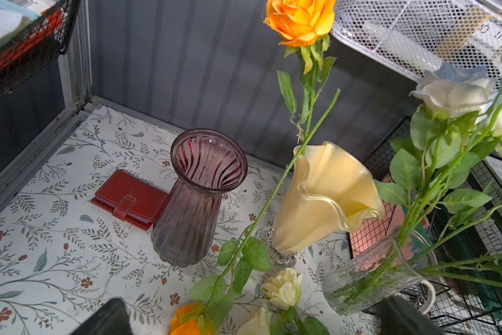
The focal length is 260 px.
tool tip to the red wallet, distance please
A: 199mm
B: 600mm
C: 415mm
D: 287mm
C
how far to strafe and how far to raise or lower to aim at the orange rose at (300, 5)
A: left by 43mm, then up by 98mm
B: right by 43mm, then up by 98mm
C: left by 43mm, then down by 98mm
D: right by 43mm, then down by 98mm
B
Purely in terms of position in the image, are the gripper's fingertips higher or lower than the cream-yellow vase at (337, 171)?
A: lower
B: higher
A
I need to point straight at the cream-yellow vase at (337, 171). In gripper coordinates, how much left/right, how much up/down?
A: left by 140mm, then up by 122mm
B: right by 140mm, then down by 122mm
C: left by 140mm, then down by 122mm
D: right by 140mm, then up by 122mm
B
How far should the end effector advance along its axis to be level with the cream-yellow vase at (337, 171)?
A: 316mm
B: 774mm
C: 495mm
A
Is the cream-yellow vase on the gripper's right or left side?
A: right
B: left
A
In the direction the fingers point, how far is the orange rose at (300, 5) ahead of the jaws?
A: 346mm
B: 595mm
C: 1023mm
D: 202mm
D
